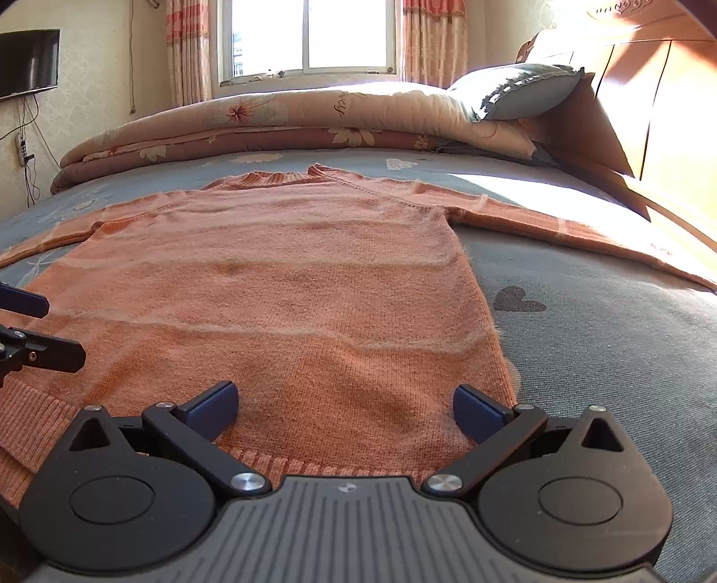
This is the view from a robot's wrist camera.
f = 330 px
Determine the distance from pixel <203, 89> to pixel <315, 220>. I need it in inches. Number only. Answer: 102.4
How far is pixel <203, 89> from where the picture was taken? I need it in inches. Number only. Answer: 80.5
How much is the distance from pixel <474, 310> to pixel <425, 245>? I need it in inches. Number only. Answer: 4.2
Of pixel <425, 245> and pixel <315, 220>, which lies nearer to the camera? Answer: pixel <425, 245>
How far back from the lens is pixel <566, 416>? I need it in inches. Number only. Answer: 5.3
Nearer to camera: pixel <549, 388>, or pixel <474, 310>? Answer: pixel <549, 388>
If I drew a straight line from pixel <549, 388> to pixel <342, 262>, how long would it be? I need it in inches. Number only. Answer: 6.8
